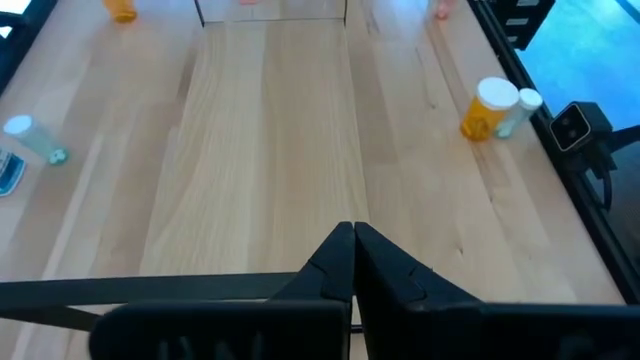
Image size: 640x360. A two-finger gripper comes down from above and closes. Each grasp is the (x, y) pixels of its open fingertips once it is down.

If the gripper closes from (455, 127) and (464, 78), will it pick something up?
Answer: No

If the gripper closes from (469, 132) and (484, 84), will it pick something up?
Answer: Yes

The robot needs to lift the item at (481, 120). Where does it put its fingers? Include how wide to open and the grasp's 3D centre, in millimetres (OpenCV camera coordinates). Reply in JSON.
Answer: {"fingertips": [[461, 106], [537, 118]], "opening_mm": 89, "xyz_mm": [209, -84, 381]}

